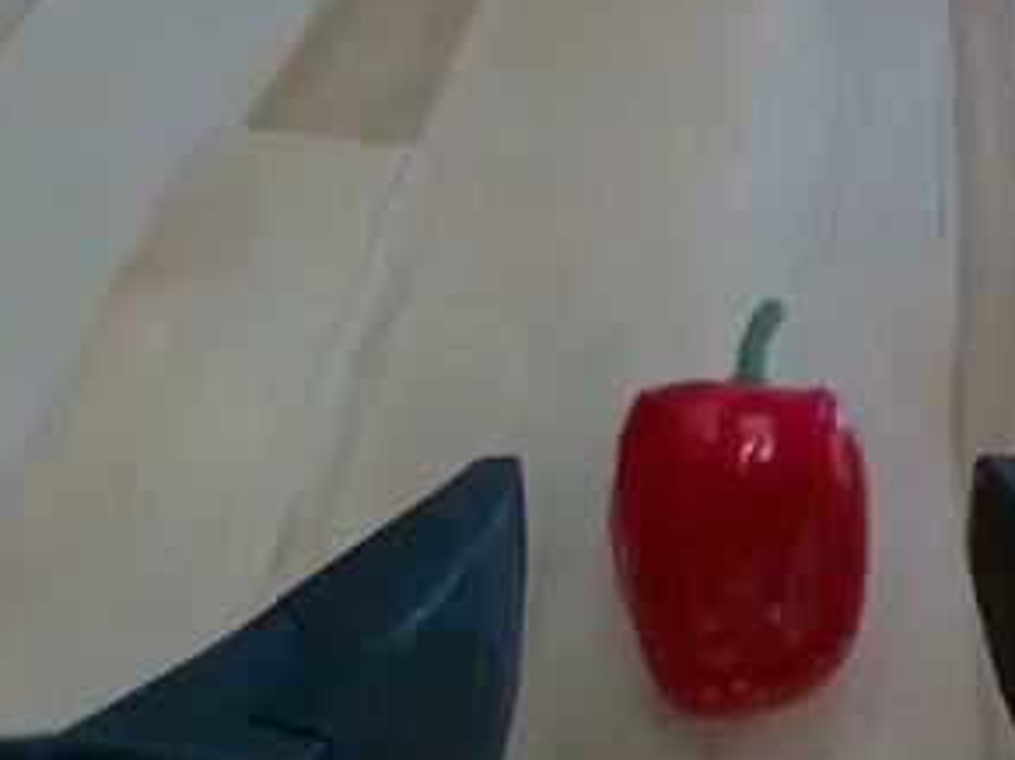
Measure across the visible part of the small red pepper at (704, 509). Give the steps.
Actual span: about 2.7 cm
Endpoints: (614, 509), (869, 509)
Span in pixels = 869 - 614 = 255 px
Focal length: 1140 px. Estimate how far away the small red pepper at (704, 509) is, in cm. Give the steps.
Depth = focal length * actual span / span in pixels = 1140 * 2.7 / 255 = 12.1 cm
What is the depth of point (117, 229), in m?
0.174
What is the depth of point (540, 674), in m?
0.130
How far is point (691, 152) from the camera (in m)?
0.179
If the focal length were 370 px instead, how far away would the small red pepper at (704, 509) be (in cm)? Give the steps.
Depth = focal length * actual span / span in pixels = 370 * 2.7 / 255 = 3.9 cm
